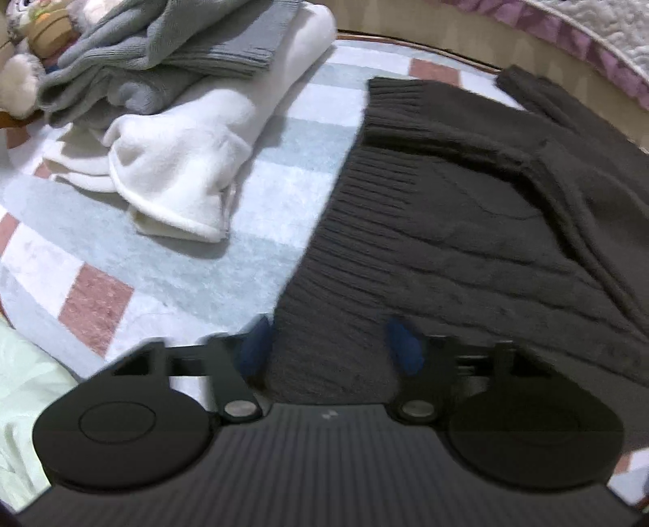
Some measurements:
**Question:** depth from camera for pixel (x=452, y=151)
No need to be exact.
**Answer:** It's roughly 21 centimetres from the lens.

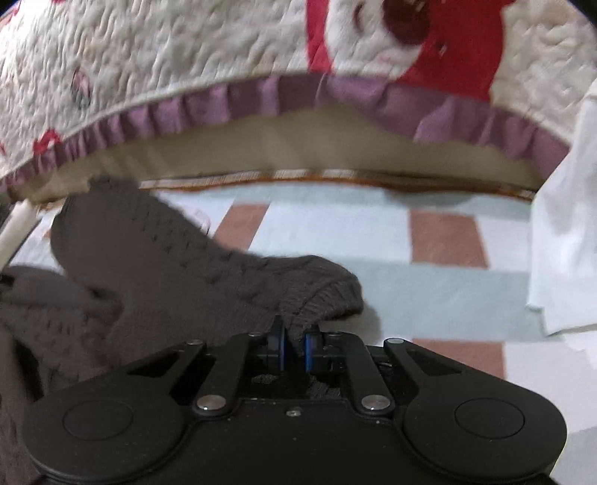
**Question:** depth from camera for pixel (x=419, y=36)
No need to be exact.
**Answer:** It's roughly 13 centimetres from the lens.

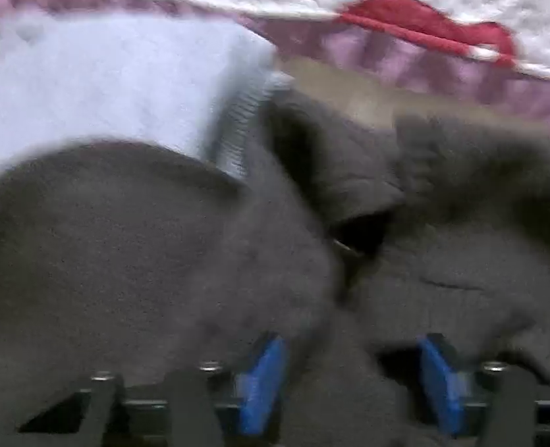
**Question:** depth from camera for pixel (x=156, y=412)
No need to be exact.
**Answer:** It's roughly 9 centimetres from the lens.

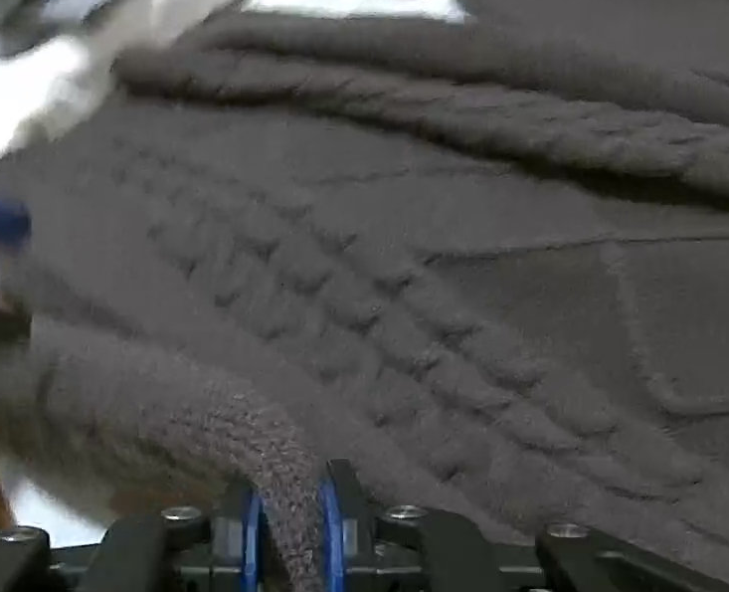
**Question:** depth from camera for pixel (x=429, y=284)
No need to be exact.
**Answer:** It's roughly 28 centimetres from the lens.

